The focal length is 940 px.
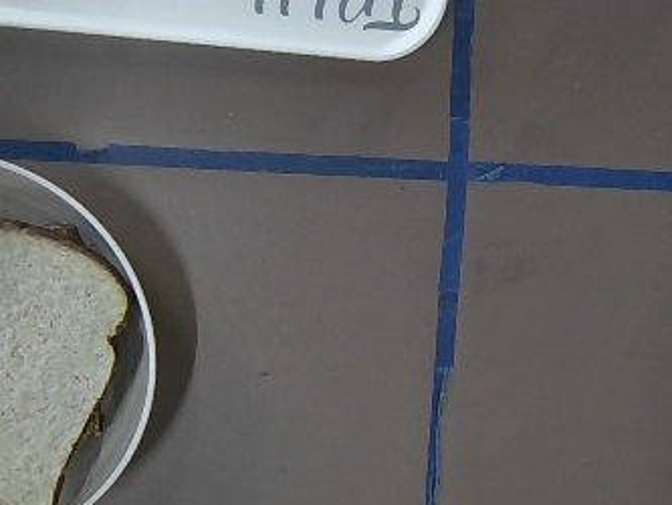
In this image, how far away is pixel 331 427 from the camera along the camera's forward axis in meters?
0.490

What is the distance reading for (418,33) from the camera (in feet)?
1.479

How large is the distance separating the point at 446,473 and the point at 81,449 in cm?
18.9

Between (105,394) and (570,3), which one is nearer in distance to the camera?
(570,3)

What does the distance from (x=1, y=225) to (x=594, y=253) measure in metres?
0.287

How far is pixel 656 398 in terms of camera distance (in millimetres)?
479

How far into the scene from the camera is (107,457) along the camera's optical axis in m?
0.484

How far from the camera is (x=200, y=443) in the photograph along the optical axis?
0.495 m

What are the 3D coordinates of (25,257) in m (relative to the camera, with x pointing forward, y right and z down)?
(0.448, -0.144, 0.002)

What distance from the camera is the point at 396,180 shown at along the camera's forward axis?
471mm

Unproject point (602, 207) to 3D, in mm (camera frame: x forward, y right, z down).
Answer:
(468, 135, -23)

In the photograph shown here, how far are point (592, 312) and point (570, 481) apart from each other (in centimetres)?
9.2

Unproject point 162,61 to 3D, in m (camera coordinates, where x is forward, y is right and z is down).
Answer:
(0.470, -0.085, -0.094)

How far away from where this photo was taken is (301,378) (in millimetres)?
487

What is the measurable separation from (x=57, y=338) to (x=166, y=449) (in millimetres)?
86

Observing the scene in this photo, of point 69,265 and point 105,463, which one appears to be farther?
point 105,463

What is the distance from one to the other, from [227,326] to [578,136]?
20.2 cm

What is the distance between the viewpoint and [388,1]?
1.501 ft

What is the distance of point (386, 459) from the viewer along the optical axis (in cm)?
49.1

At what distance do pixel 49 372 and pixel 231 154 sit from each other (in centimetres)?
13.6
